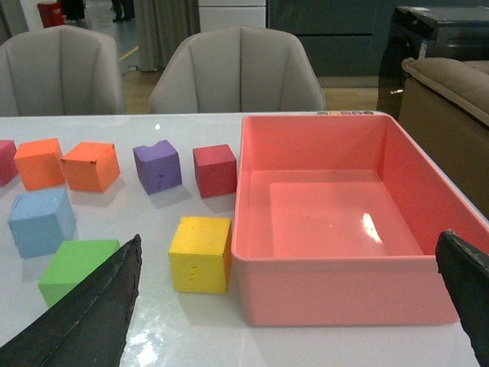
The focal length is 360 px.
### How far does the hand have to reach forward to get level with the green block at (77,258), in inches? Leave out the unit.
7.7

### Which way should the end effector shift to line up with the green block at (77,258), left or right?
left

